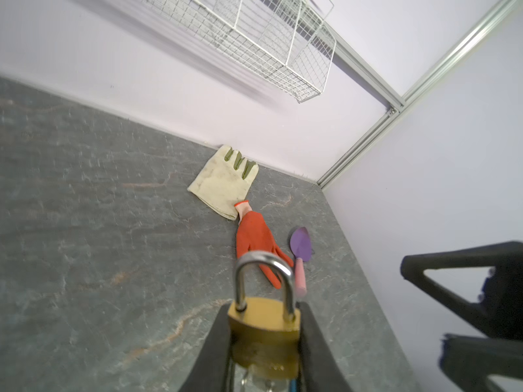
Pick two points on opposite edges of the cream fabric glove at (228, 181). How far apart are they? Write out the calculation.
Real size ≈ 13.1 cm
Edge pixels: (205, 164), (246, 195)
Apparent size = √((246 - 205)² + (195 - 164)²) = 51 px
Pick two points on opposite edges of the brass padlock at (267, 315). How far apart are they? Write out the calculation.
Real size ≈ 2.6 cm
Edge pixels: (228, 314), (300, 316)
Apparent size = √((300 - 228)² + (316 - 314)²) = 72 px
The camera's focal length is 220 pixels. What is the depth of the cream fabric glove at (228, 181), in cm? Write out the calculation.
Distance from the camera = focal length · real size / apparent size = 220 · 13.1 / 51 = 56.5 cm
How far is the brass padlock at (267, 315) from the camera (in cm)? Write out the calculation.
Distance from the camera = focal length · real size / apparent size = 220 · 2.6 / 72 = 7.9 cm
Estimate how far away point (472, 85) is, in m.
0.63
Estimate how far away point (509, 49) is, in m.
0.58
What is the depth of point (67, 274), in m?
0.29
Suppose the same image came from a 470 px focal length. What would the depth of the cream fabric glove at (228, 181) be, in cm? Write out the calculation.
Distance from the camera = focal length · real size / apparent size = 470 · 13.1 / 51 = 120.7 cm
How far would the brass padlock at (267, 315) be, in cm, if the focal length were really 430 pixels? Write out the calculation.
Distance from the camera = focal length · real size / apparent size = 430 · 2.6 / 72 = 15.5 cm
